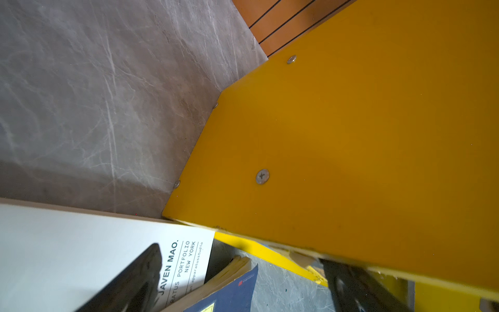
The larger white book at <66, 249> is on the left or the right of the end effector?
left

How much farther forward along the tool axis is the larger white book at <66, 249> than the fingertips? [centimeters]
2.0 centimeters

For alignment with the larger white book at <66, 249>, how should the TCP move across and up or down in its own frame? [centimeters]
left: 12.1 centimeters and down: 2.2 centimeters

